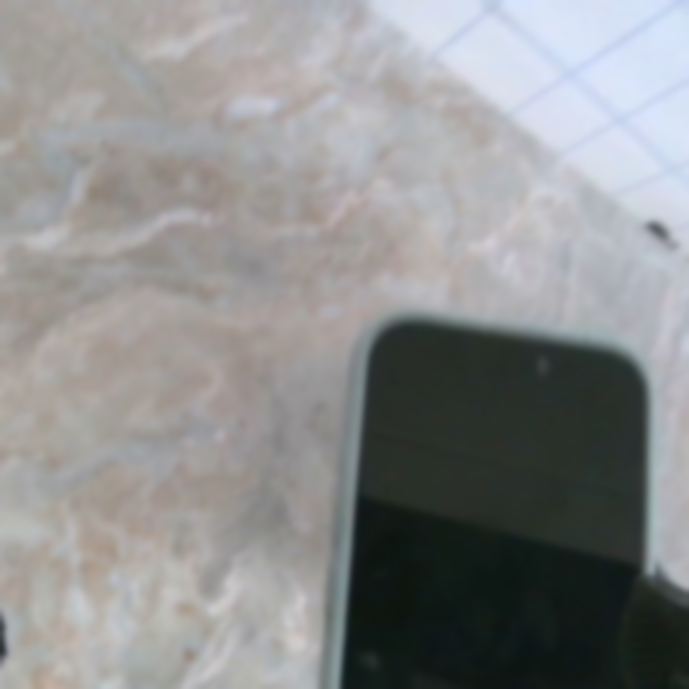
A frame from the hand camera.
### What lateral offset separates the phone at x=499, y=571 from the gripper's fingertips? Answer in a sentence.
In the left-right direction, the phone at x=499, y=571 is displaced from the claw by 4.3 cm to the right.

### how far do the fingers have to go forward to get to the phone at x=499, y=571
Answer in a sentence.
Projected onto the approach axis, the distance from the fingertips to the phone at x=499, y=571 comes to 4.3 cm.

